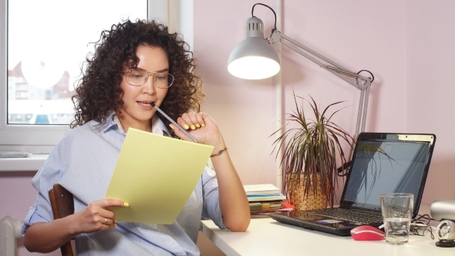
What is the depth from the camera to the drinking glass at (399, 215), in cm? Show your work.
Opposite edges: (397, 193), (397, 244)
Actual span across the line of sight ≈ 12.1 cm
Apparent span = 244 − 193 = 51 px
Focal length ≈ 520 px
Depth = focal length × actual span / apparent span = 520 × 12.1 / 51 = 123.4 cm
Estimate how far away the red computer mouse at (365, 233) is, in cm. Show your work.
Opposite edges: (350, 232), (384, 232)
Actual span across the line of sight ≈ 8.0 cm
Apparent span = 384 − 350 = 34 px
Depth = focal length × actual span / apparent span = 520 × 8.0 / 34 = 122.4 cm
